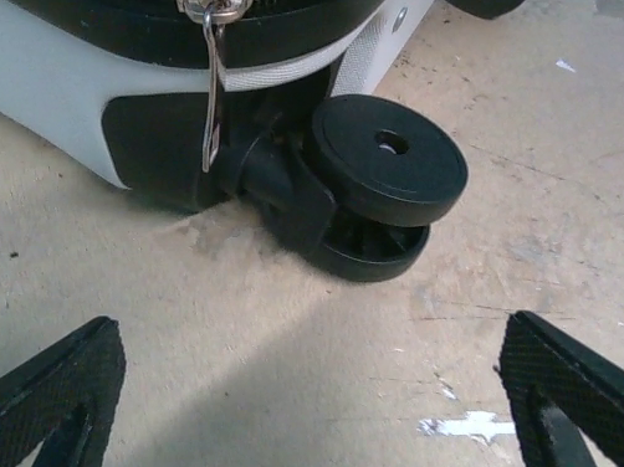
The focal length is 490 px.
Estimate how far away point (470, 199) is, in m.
0.215
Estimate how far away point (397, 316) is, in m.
0.171
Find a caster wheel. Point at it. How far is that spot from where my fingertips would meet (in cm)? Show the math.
Where the fingertips would meet: at (312, 340), depth ≈ 9.5 cm
Caster wheel: at (387, 165), depth ≈ 15.5 cm
Ahead = object depth − fingertip depth = 15.5 − 9.5 = 6.0 cm
Right of the fingertips ≈ 2.4 cm
Down from the fingertips ≈ -3.5 cm
Distance = √(ahead² + right² + down²) = √(6.0² + 2.4² + (-3.5)²) = 7.3 cm
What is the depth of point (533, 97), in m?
0.278
